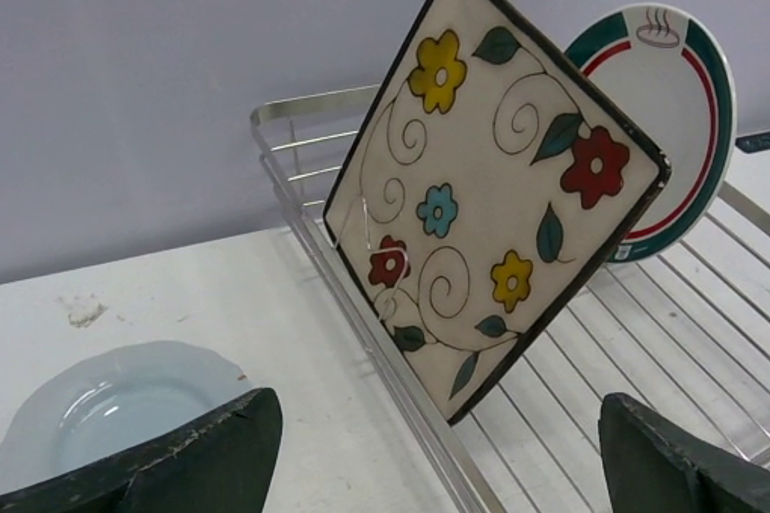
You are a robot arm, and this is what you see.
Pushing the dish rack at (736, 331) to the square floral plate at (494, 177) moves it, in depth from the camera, closer
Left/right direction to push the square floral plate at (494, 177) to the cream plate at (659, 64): right.
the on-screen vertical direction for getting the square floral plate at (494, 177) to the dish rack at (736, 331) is down
